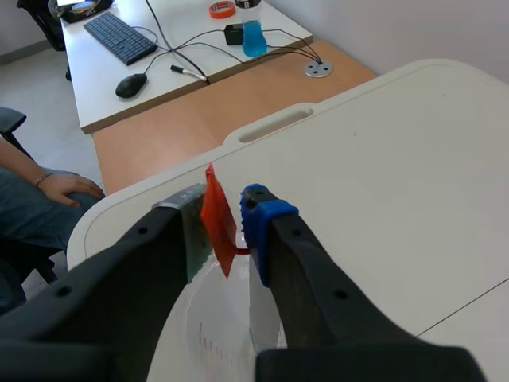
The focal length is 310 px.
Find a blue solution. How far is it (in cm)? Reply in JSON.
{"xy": [255, 43], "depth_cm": 86.3}
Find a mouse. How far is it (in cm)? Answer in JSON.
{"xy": [128, 87], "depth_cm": 83.4}
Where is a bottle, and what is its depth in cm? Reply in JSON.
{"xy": [253, 25], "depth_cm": 83.9}
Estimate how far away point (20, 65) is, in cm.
254.0
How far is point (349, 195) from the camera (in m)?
0.32
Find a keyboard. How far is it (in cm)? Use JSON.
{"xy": [124, 41], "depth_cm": 100.7}
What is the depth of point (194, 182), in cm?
35.0
